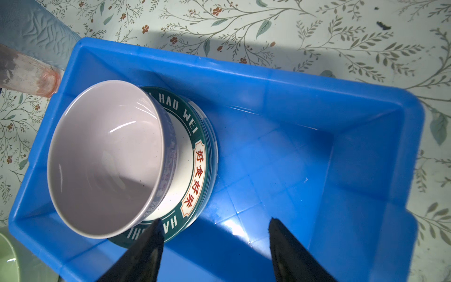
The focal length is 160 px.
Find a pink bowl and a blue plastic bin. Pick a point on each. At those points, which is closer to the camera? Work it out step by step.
Pink bowl: at (104, 156), depth: about 21.7 cm
Blue plastic bin: at (243, 70), depth: about 14.6 cm
Compare the depths: 14.6 < 21.7
Answer: blue plastic bin
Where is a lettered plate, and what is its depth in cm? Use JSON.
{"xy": [192, 136], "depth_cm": 20.7}
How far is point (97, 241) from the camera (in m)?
0.197
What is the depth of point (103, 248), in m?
0.190
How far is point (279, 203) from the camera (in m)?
0.203
